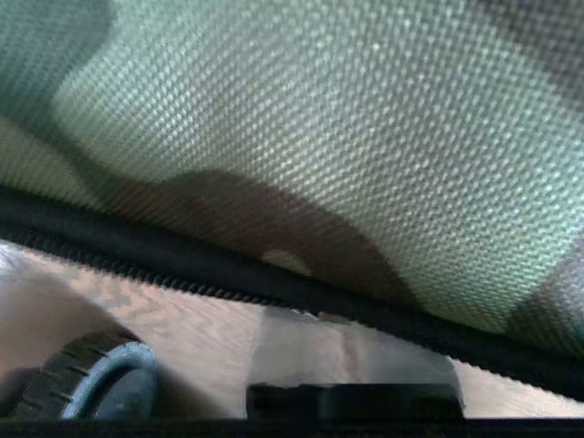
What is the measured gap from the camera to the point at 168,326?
41.5cm

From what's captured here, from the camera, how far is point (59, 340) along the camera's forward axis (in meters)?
0.530

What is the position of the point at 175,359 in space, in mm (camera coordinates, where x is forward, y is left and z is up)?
(447, 134, -162)

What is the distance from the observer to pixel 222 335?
386 millimetres

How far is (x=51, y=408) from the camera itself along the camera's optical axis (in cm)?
34.6

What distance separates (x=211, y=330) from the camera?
15.28 inches

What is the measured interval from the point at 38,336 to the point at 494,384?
0.579m

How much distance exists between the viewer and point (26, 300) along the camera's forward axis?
50.5 centimetres

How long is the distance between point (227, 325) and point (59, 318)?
0.266 metres

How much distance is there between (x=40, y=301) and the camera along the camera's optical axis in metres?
0.491

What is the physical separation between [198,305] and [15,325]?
0.373 metres

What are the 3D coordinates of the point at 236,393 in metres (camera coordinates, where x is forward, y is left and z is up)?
(0.447, 0.064, -0.201)

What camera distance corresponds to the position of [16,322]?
0.554 m
